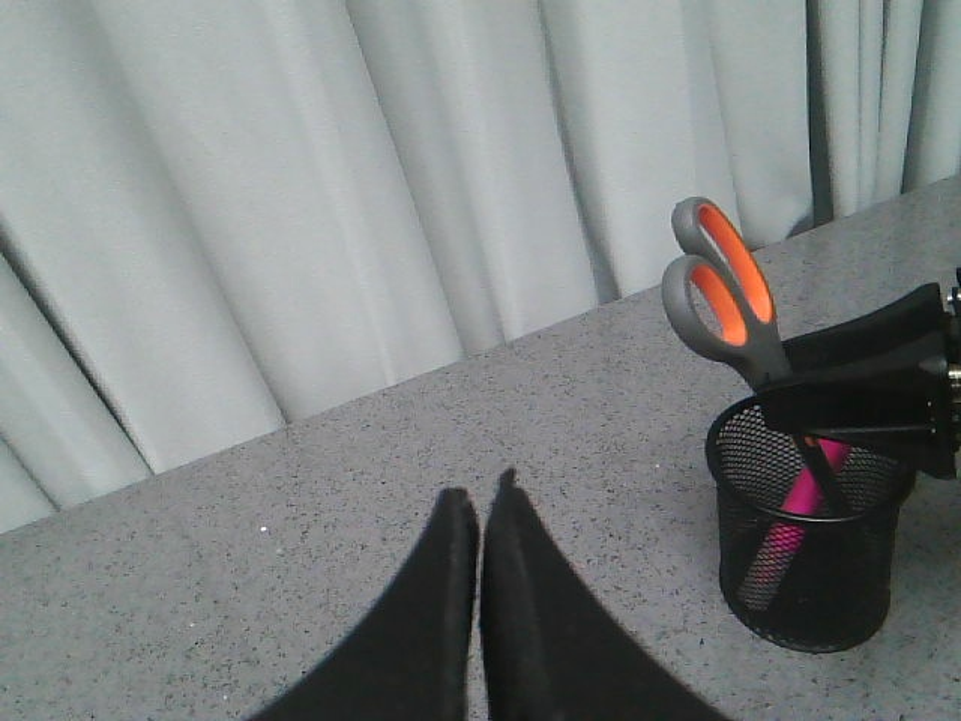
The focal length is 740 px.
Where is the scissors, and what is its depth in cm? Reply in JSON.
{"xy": [718, 266], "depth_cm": 30.7}
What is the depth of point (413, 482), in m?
0.520
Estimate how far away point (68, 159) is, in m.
0.456
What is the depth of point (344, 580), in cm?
45.8
